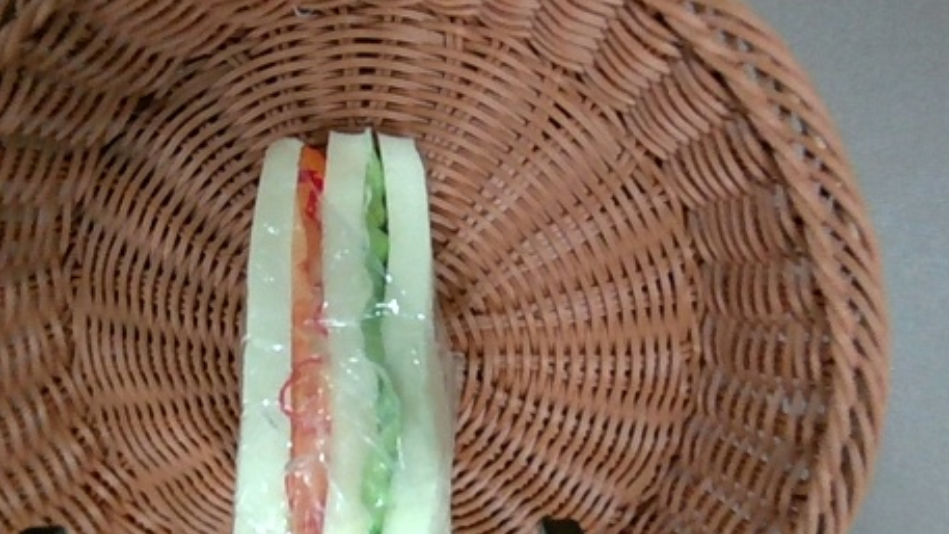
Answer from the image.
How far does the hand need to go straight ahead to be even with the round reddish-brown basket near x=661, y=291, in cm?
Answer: 9.9 cm from the fingertips.
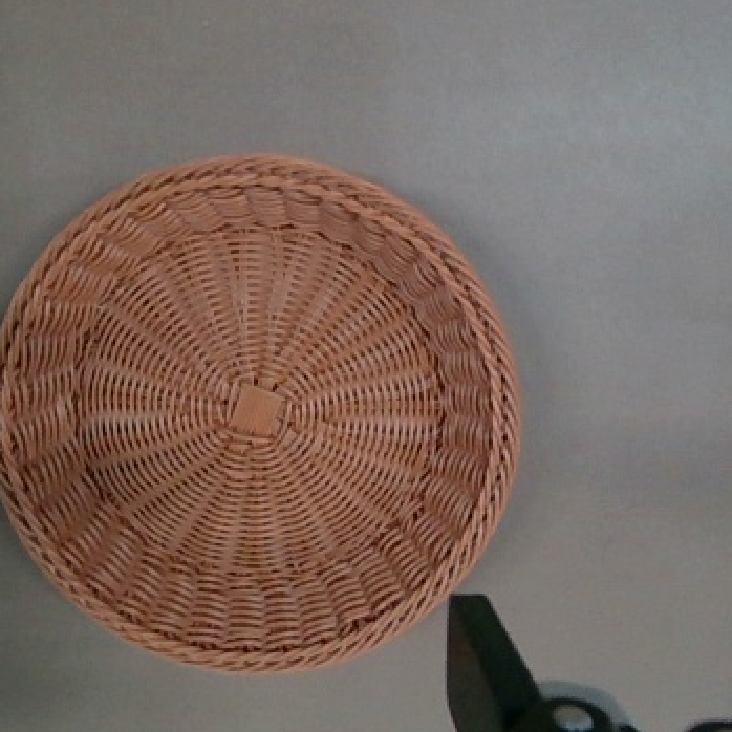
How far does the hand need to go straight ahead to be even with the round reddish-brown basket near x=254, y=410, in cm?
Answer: 31.6 cm from the fingertips.
